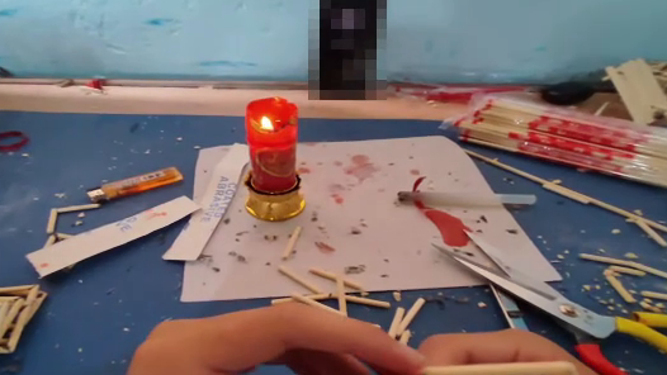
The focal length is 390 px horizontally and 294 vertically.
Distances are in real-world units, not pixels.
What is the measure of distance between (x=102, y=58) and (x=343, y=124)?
37.3 cm

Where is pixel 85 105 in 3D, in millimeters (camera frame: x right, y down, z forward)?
(-314, -138, 470)

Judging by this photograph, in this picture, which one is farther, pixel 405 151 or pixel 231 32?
pixel 231 32

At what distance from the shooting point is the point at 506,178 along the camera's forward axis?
1.367ft

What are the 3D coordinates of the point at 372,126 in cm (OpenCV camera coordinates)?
(4.3, -9.4, 48.3)

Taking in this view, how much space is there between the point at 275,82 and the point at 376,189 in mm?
315

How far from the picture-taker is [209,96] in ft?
1.725

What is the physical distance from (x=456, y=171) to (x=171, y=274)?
0.298 meters

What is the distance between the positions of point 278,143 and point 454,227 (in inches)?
7.10

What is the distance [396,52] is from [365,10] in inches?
3.01

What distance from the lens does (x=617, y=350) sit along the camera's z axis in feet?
0.878

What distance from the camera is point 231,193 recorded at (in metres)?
0.353

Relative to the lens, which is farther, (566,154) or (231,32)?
(231,32)

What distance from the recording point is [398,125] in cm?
48.5

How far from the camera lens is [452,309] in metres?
0.280

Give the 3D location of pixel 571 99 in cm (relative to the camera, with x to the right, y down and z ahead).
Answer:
(30.7, -15.1, 57.8)

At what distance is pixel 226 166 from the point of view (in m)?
0.383

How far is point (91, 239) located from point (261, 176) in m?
0.155

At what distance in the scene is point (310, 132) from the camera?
46.6 centimetres

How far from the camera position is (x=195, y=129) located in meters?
0.446
